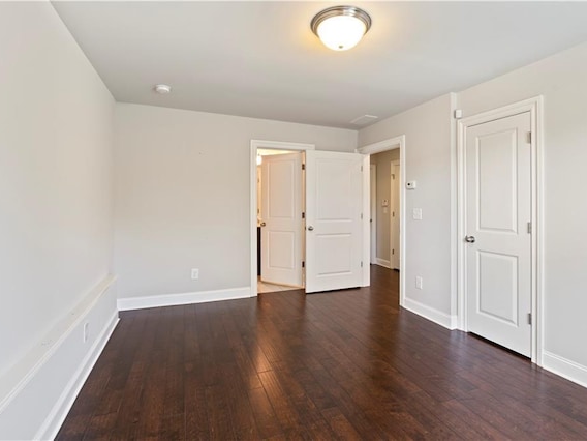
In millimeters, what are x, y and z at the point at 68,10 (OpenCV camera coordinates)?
(-1299, -1212, 1908)

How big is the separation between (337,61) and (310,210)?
7.31 feet

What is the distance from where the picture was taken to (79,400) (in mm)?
2030

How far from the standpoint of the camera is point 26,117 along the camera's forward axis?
1.57m

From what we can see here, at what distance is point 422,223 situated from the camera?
11.5ft

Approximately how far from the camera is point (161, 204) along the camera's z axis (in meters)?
3.83

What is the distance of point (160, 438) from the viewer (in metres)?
1.68

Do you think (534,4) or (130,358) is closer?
(534,4)

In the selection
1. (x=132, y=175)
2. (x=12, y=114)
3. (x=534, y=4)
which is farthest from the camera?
(x=132, y=175)

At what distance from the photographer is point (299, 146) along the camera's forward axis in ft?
14.6

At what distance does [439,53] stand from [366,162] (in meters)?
2.43

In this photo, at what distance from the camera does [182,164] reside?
3901 millimetres

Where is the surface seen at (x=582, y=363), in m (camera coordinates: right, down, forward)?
(1.98, 0.98, 2.11)

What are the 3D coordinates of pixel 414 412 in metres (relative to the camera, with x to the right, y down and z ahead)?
(0.71, 1.12, 1.84)

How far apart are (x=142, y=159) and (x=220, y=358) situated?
2.45 m

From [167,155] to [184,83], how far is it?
110cm

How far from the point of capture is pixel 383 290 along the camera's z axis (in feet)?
14.9

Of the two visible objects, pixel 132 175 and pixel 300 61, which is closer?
pixel 300 61

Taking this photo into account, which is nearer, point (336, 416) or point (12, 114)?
point (12, 114)

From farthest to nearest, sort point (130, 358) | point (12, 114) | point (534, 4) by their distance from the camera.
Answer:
point (130, 358), point (534, 4), point (12, 114)

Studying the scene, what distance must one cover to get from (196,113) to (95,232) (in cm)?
187

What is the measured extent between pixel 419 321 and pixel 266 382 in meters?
1.88

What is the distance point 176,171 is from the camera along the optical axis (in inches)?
153
